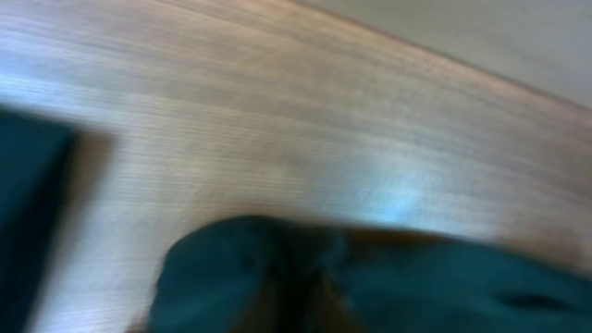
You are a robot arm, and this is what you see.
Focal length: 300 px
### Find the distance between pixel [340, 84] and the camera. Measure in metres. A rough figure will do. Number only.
0.26

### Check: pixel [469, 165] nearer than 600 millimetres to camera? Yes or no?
Yes.

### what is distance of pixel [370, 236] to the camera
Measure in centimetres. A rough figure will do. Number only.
27

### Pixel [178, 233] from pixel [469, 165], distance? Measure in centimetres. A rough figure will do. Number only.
29

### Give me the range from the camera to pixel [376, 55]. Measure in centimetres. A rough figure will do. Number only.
27

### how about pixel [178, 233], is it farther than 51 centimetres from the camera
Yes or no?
No.

